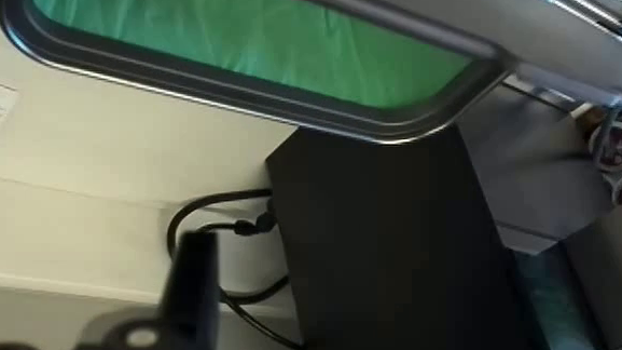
Q: Seen from the camera, which is farther off, the spot at pixel (517, 112) or the spot at pixel (429, 76)?
[1] the spot at pixel (517, 112)
[2] the spot at pixel (429, 76)
A: 1
Q: Seen from the camera, which is farther off, the spot at pixel (555, 182) or the spot at pixel (151, 201)?
[1] the spot at pixel (555, 182)
[2] the spot at pixel (151, 201)
A: 2
Q: Seen from the camera, which is farther off, the spot at pixel (483, 215) or the spot at pixel (234, 239)?
[1] the spot at pixel (234, 239)
[2] the spot at pixel (483, 215)
A: 1
Q: If I'm looking through this camera, how far away is the spot at pixel (510, 217)?
[1] 135.2 cm
[2] 88.6 cm
[3] 38.0 cm
[4] 58.0 cm
A: 4
